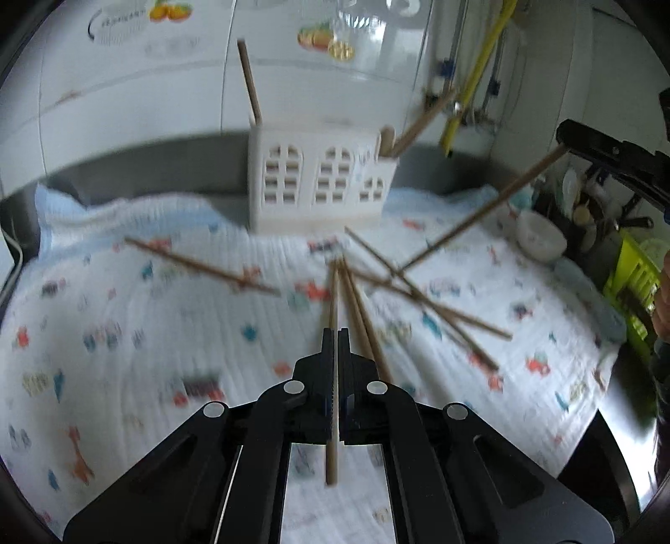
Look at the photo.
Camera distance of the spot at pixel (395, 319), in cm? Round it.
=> 25 centimeters.
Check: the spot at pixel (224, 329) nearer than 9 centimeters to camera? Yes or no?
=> No.
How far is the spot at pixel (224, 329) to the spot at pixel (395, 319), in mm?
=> 159 millimeters.
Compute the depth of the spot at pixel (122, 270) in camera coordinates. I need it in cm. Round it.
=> 22 centimeters.
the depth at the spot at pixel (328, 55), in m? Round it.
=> 0.29 meters.
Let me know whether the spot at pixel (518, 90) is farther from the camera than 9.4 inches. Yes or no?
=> Yes.
